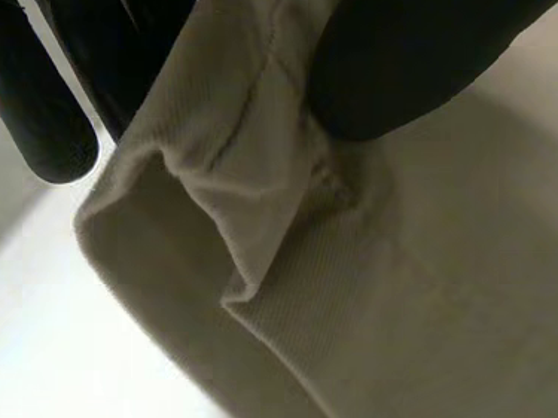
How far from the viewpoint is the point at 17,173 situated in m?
0.631

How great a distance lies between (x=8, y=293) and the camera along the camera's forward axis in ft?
1.810

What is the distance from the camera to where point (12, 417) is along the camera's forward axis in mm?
431

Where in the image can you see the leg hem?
[183,210]

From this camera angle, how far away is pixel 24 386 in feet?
1.456
